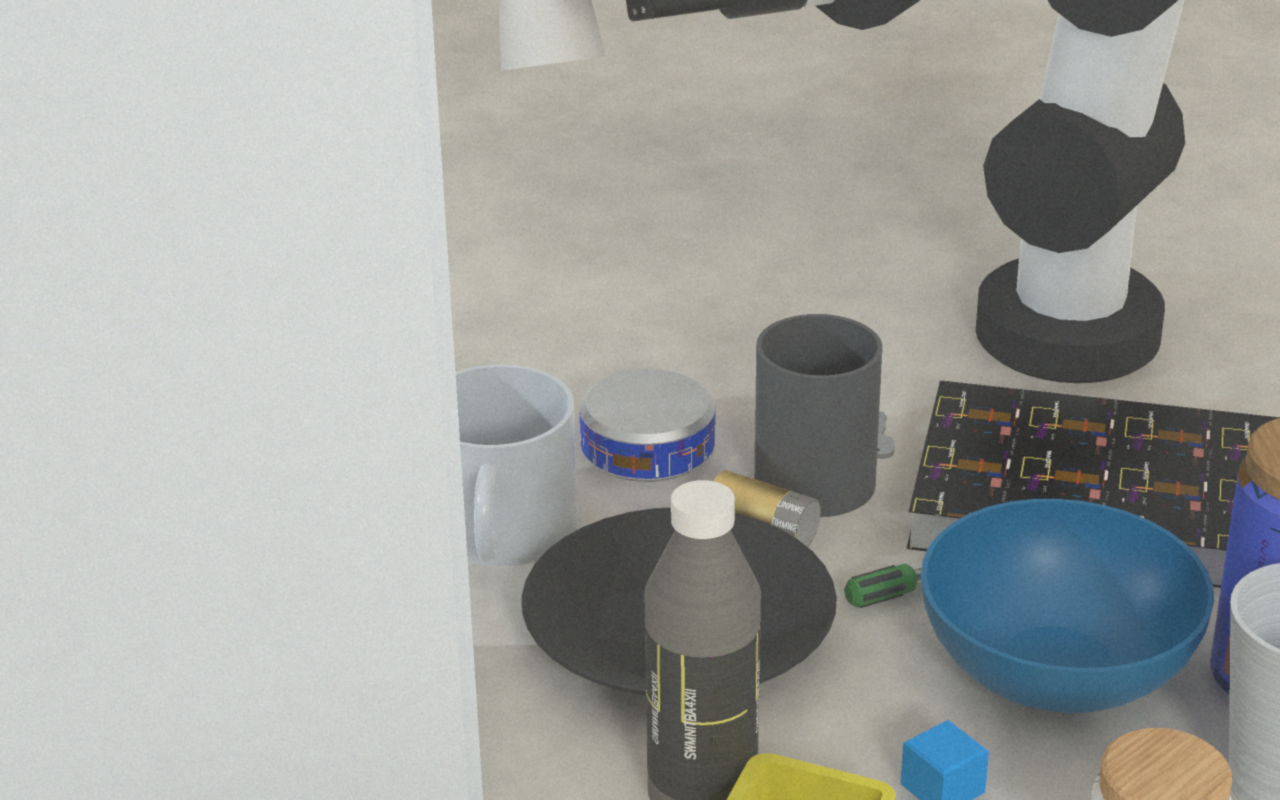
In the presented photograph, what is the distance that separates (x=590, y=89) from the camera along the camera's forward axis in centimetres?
193.1

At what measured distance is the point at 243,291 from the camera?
0.99 metres

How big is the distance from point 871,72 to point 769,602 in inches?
29.65

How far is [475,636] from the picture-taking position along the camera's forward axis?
130.7 cm

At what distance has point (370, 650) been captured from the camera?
3.593 feet

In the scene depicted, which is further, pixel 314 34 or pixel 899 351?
pixel 899 351

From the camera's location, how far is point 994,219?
172.5 cm

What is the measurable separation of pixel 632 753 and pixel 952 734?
16.8 cm

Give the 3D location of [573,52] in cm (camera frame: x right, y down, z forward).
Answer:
(-4.8, -25.0, 166.9)

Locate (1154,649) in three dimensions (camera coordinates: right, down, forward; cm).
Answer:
(28.1, 13.6, 126.9)

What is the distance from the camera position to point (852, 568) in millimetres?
1357

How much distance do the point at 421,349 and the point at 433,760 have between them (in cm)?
23.3

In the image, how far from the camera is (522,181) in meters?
1.79

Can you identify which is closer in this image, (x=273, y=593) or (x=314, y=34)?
(x=314, y=34)

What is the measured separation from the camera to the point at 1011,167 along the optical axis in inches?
58.23

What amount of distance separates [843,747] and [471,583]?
253 millimetres

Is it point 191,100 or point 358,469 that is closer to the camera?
point 191,100
